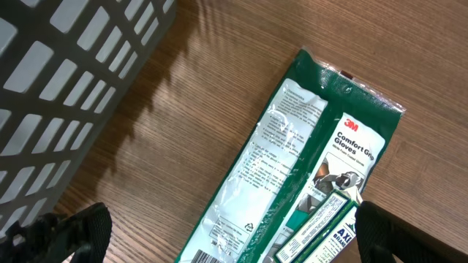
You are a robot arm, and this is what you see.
the packet seen at [251, 207] lateral displacement relative to the gripper ... right by 0.016 metres
the packet seen at [251, 207] offset from fingertips along pointing direction ... 0.104 metres
